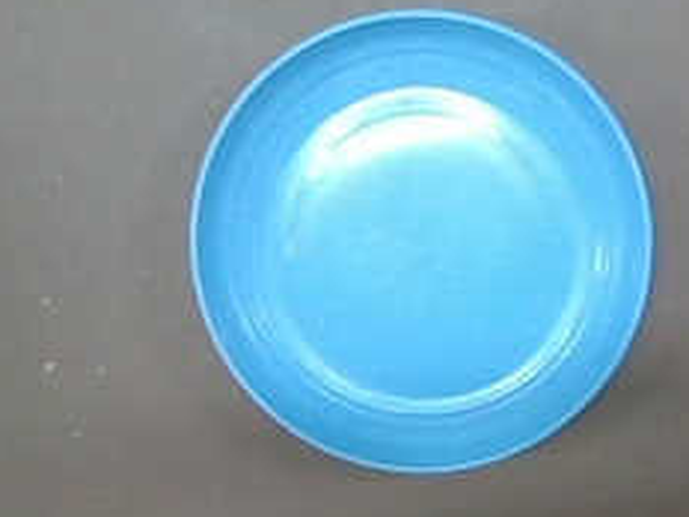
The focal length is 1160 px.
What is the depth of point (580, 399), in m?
0.52
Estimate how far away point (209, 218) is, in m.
0.50
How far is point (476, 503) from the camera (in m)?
0.55
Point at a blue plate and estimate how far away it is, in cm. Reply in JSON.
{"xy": [423, 224], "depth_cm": 51.3}
